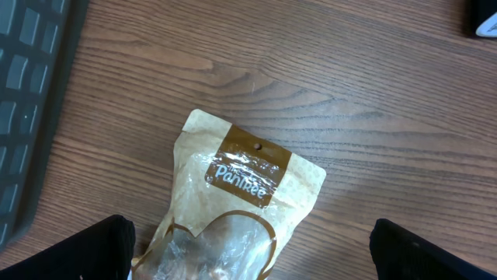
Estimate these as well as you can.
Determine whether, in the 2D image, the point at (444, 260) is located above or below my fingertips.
Below.
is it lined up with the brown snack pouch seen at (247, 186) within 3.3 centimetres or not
No.
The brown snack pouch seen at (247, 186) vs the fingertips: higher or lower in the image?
Higher.
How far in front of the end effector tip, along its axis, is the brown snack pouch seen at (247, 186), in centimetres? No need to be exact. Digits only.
13
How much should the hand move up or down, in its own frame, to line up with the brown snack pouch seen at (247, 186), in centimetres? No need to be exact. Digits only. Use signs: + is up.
-8
